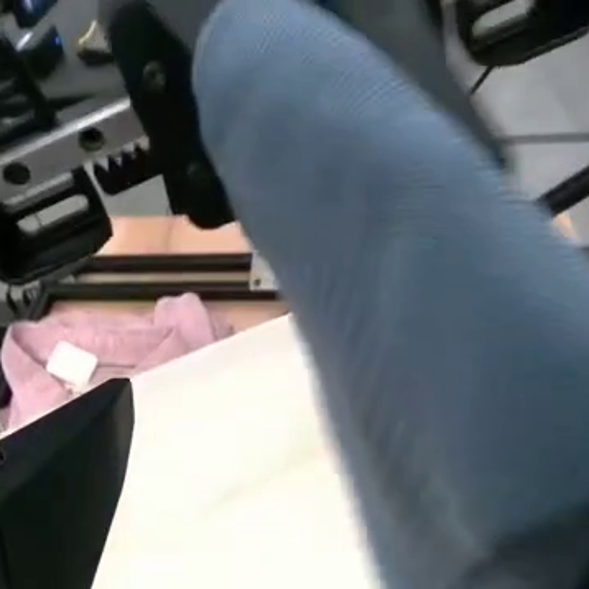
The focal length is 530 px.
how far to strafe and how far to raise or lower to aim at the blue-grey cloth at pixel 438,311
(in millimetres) 17mm right and 29mm up, roughly.
